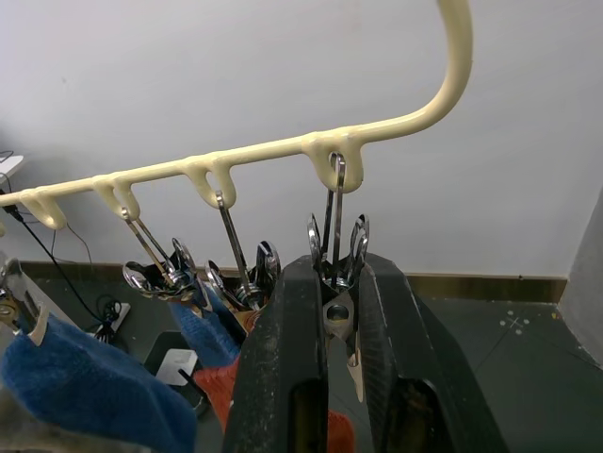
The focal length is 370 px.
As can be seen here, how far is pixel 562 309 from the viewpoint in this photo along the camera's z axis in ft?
3.307

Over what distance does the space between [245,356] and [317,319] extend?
1.5 centimetres

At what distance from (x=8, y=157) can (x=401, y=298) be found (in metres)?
1.220

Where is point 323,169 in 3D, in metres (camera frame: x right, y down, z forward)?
(0.007, -0.017, 0.112)

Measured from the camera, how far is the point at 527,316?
1026mm

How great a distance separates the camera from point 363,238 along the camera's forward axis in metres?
0.111

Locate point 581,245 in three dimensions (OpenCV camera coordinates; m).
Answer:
(0.683, 0.051, 0.886)

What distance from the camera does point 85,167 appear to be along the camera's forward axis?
1030 mm

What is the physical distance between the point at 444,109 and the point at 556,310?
1173 mm

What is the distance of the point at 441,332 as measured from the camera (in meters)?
0.069

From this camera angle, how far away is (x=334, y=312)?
9.5 centimetres

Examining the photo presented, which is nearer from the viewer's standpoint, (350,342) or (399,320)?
(399,320)

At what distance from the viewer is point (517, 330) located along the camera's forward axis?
996mm

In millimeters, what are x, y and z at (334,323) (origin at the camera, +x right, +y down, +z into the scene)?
(9, 26, 96)

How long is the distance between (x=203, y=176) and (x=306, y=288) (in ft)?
0.251

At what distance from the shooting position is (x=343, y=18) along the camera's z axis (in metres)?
0.717

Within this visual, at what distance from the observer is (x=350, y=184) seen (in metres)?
0.114

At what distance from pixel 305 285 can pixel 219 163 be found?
69 millimetres

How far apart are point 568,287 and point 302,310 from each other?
45.22 inches
